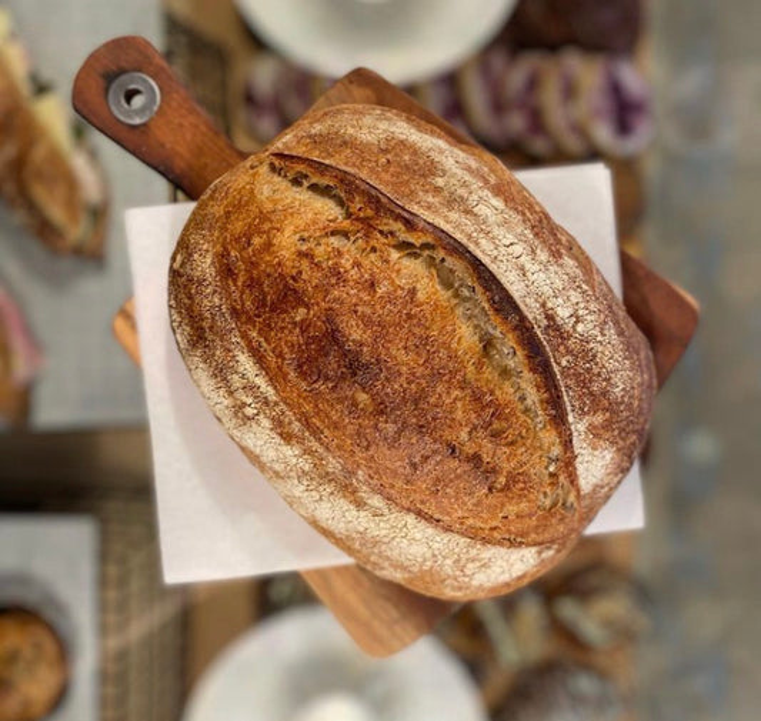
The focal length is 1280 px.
the white napkin width: 19.8 cm.
sensor-to-metal grommet in handle near (x=134, y=97) distance: 63.2 cm.
breadth of the metal grommet in handle near (x=134, y=97): 2.6 cm.
the wooden serving board actual length: 33.8 cm.
the wooden board handle near (x=169, y=123) span across: 4.3 cm.
the wooden serving board real width: 20.5 cm.
